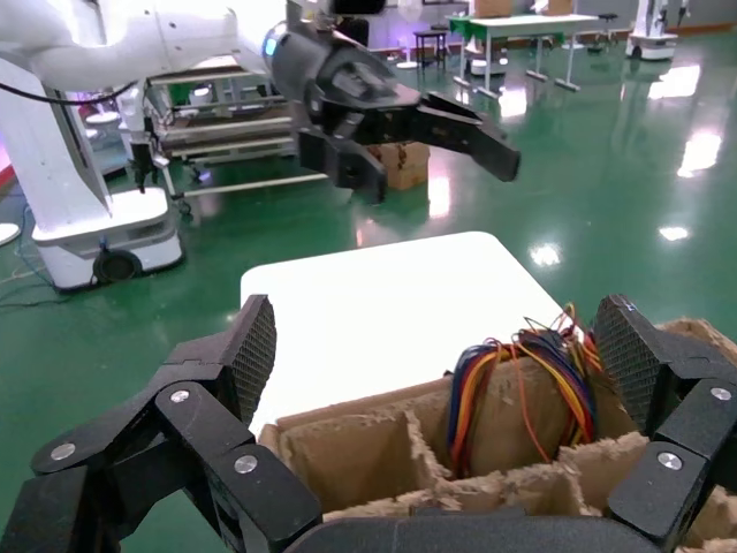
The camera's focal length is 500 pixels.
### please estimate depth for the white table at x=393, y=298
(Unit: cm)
97.8 cm

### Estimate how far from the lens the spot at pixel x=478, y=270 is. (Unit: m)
1.037 m

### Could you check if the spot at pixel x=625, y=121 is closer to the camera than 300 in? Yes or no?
yes

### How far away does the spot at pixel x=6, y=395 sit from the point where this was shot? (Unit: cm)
197.3 cm

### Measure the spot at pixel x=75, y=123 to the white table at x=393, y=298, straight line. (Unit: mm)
1950 mm

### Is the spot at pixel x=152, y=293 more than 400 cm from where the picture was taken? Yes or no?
no

